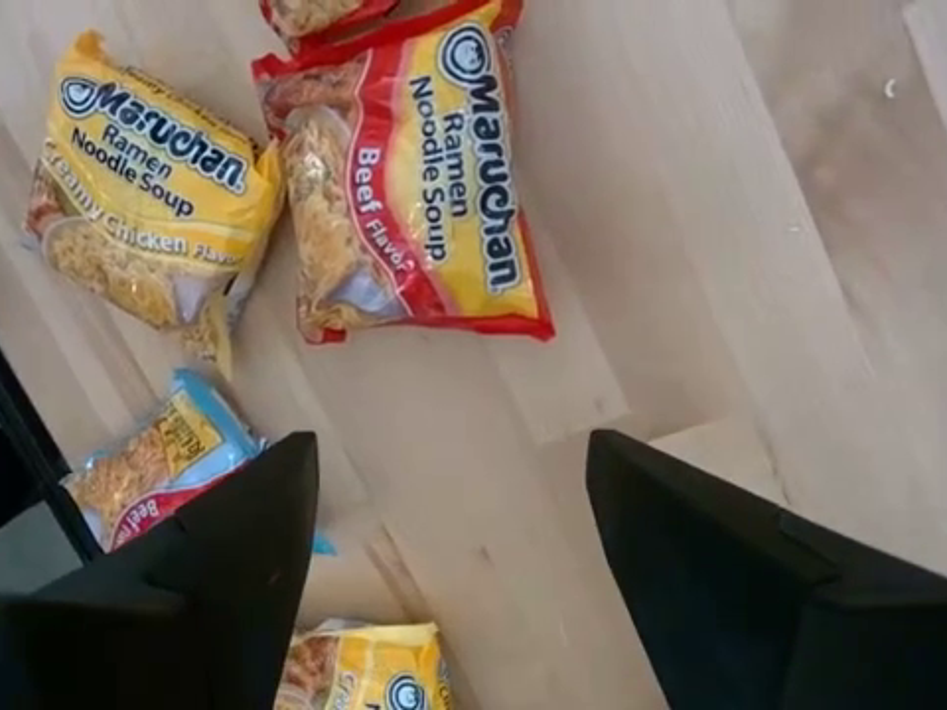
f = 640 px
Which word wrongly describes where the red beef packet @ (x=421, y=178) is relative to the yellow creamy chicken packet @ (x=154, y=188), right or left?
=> left
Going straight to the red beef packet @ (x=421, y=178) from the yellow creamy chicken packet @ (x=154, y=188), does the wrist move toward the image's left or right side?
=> right
